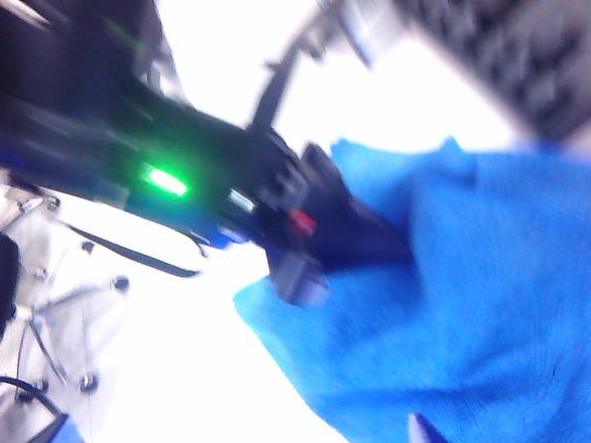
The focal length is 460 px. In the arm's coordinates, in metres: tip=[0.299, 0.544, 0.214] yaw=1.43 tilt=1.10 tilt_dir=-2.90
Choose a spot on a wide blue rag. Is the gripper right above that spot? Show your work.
Wide blue rag: at (474, 336)
Spot straight below the gripper: (460, 438)
Error right in the picture ≈ 0.016 m
Error up in the picture ≈ 0.040 m
Picture right, in the arm's axes = (cos(yaw), sin(yaw)) = (cos(1.43), sin(1.43)) = (0.140, 0.990)
Picture up, in the arm's axes = (-sin(yaw), cos(yaw)) = (-0.990, 0.140)
Move = error right × picture right + error up × picture up = 0.016 × (0.140, 0.990) + 0.040 × (-0.990, 0.140) = (-0.037, 0.021) m
Goal = tip + move = (0.299, 0.544) + (-0.037, 0.021) = (0.262, 0.565) m
Length of the move = √((-0.037)² + 0.021²) = 0.043 m
Lined up (within 0.02 m)? 0.043 ≥ 0.02, so no
